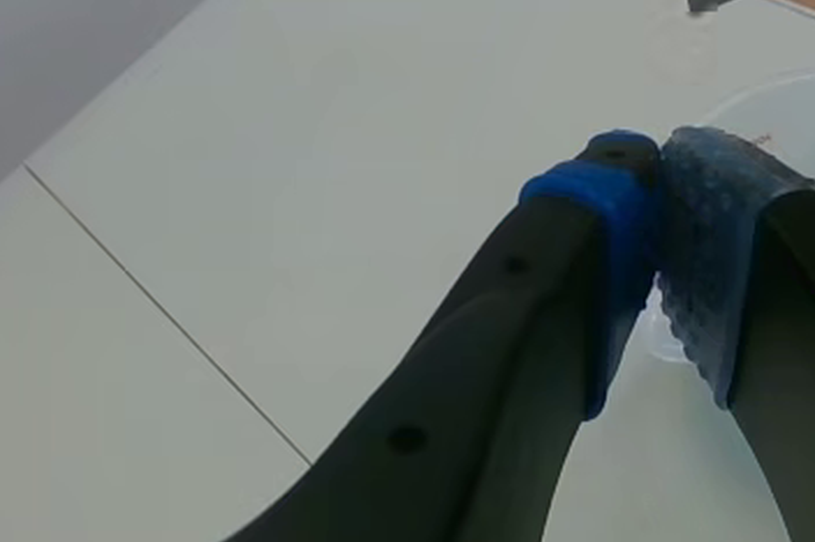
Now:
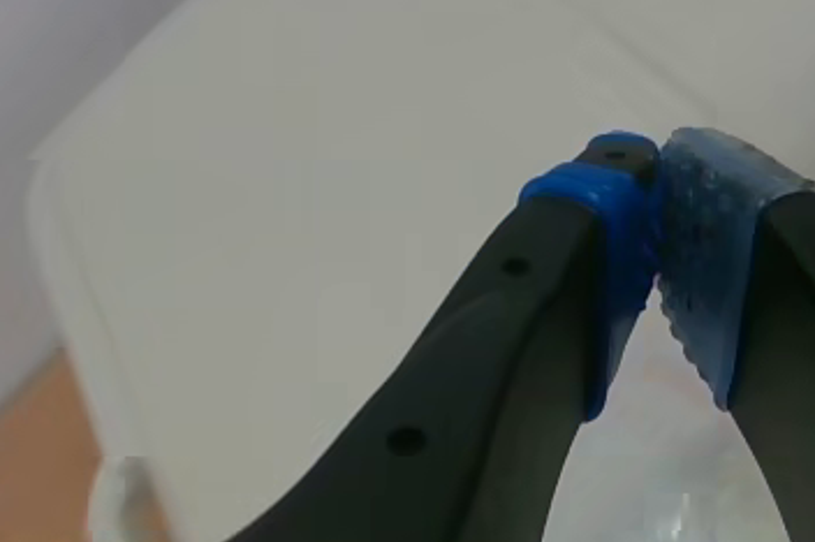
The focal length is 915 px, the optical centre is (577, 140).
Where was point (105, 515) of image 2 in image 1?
out of view
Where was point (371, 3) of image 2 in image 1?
[15, 404]
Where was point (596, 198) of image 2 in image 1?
on the gripper
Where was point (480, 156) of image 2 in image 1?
out of view
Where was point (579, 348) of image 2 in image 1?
on the gripper
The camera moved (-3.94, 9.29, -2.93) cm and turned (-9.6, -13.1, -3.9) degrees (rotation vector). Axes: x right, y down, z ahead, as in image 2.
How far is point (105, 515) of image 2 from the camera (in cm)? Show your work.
Match in image 1: out of view, so can't triangulate
Estimated depth ≈ 36.3 cm
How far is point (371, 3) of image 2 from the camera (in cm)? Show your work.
Match in image 1: (15, 404)
Lens distortion: too large to triangulate
Estimated depth ≈ 43.7 cm
